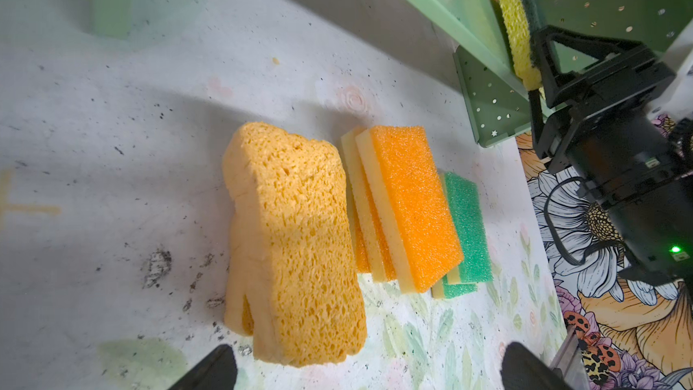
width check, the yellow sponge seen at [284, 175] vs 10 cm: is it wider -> no
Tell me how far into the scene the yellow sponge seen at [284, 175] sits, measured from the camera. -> That's 13.8 cm.
